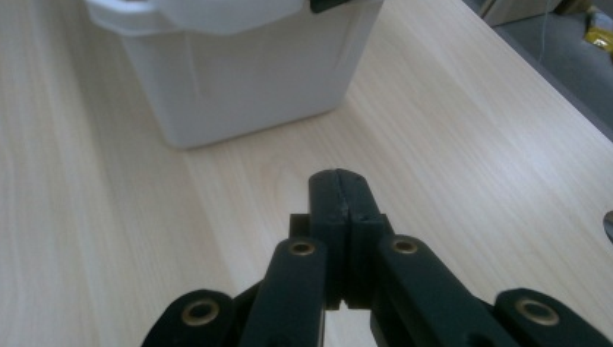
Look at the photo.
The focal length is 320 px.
**Question:** How far does the camera sit from pixel (505, 267) (mm)?
**Answer:** 247 mm

**Question:** Tell me how far into the scene pixel (269, 224) sits, measured from the camera. In mm, please.
**Answer:** 230 mm

**Question:** How far back from the lens is pixel (550, 254) (mm)?
**Answer:** 260 mm

**Question:** So how far away from us is pixel (501, 192) in this picture (mm)?
**Answer:** 282 mm

**Question:** depth of pixel (562, 51) relative to pixel (110, 305), how much more
In mm, please.
**Answer:** 1438 mm

